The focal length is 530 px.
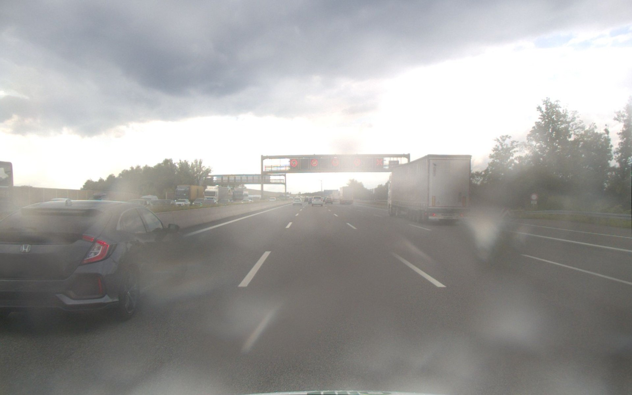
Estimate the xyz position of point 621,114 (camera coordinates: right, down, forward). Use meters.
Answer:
(31.68, -8.08, 56.12)

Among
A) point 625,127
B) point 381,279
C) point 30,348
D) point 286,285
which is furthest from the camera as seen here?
point 625,127

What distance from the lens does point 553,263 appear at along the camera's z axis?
12894 mm

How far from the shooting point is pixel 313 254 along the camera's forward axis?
14.5 meters

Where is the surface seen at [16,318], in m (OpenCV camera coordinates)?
(-2.42, 0.94, 4.22)

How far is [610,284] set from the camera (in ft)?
32.5

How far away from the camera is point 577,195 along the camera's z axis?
2362 inches

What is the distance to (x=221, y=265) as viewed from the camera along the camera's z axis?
39.6 feet

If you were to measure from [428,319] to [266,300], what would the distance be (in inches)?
98.9

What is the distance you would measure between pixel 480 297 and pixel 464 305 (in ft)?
2.08

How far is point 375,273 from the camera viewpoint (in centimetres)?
1089

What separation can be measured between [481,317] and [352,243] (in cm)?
1091

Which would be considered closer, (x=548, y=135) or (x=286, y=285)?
(x=286, y=285)

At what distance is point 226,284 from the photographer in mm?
9383

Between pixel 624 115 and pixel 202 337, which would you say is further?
pixel 624 115

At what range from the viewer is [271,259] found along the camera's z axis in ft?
43.5

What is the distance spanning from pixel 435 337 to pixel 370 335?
0.73 m

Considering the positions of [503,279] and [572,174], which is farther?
[572,174]

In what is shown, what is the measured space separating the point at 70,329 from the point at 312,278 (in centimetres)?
564

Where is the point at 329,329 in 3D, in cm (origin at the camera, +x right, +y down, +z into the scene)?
(11, 153, 631)

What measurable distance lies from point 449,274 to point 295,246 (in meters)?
6.93

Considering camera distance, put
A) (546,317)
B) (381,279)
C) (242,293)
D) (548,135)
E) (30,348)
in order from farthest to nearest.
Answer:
(548,135), (381,279), (242,293), (546,317), (30,348)

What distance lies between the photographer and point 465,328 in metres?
6.39
